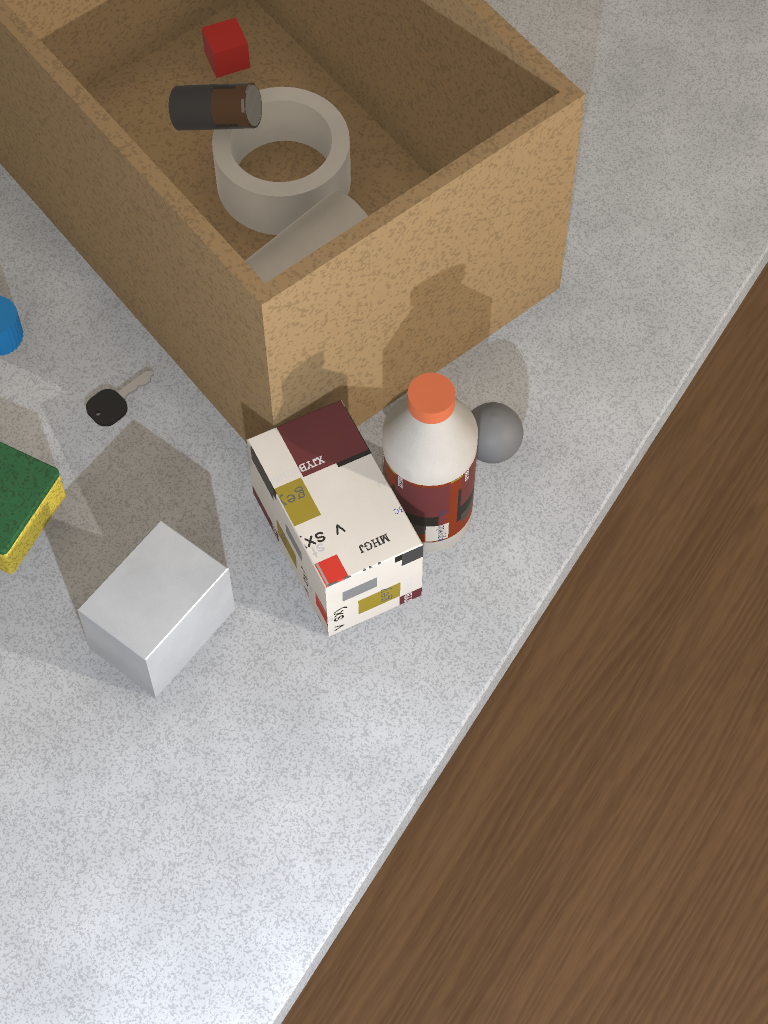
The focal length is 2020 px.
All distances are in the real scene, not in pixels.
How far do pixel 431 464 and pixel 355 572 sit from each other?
85mm

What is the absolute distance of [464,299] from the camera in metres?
1.404

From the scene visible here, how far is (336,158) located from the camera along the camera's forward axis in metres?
1.487

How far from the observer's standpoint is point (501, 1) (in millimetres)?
1624

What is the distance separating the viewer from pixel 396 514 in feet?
4.328

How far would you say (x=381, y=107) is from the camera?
1540 mm

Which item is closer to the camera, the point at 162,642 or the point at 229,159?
the point at 162,642

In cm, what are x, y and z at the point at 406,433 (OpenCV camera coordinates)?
(1.4, -5.0, 128.6)

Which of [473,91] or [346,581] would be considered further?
[473,91]

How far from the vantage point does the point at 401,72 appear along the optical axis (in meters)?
1.476

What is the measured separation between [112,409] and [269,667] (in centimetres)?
23.1

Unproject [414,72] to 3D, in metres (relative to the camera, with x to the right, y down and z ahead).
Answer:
(0.022, -0.317, 1.459)

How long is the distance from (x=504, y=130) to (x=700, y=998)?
0.944 metres

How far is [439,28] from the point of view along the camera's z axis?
4.552ft

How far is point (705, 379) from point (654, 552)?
222mm

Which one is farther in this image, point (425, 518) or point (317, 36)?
point (317, 36)

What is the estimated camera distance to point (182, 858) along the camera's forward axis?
4.234 ft
